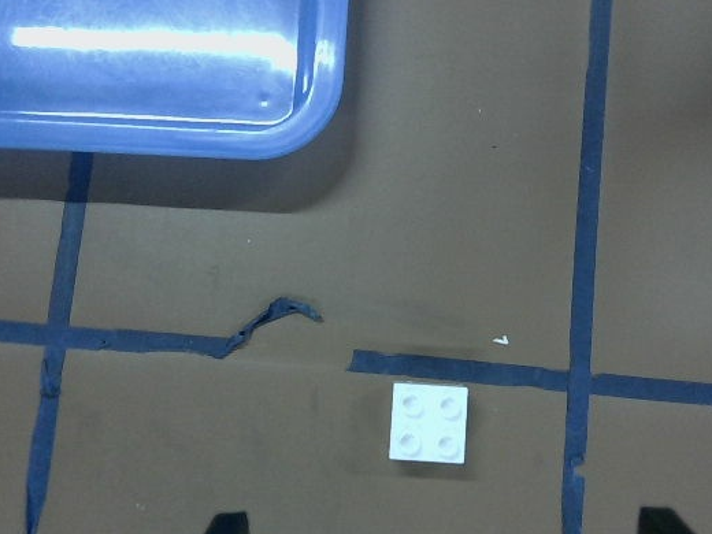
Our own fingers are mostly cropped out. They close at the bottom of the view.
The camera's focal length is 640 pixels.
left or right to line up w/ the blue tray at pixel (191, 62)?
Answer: Hmm, left.
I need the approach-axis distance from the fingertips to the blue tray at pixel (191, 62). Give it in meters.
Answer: It's 0.160 m.
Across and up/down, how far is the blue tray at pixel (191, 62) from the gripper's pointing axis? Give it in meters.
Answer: It's 0.109 m to the left and 0.152 m up.
